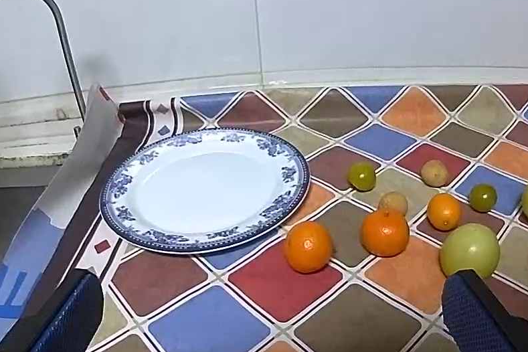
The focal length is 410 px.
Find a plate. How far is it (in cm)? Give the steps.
Position in the image: (201, 191)
Endpoints: (103, 214), (307, 168)
Apparent size = √((307 - 103)² + (214 - 168)²) = 209 px
True size ≈ 21.2 cm
Distance from the camera = focal length × true size / apparent size = 410 × 21.2 / 209 = 41.6 cm
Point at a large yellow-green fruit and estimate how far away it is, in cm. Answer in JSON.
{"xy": [472, 245], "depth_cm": 27.8}
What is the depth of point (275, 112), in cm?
53.4
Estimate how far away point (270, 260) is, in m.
0.333
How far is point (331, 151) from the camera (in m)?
0.473
